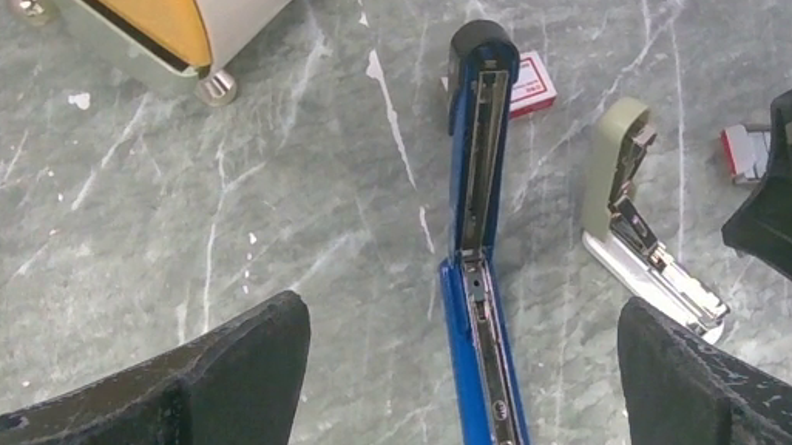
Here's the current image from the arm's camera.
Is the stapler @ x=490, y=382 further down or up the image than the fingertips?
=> down
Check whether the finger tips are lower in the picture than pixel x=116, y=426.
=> no
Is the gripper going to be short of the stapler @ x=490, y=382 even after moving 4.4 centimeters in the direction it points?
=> yes
